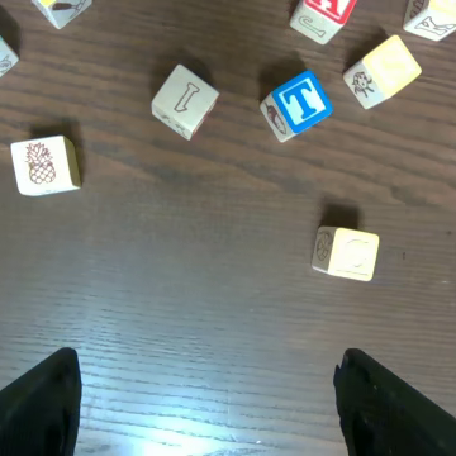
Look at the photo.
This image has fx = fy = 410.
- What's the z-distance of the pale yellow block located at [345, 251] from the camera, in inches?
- 10.1 in
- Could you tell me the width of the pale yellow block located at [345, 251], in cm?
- 4.1 cm
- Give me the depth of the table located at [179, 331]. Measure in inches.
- 10.9 in
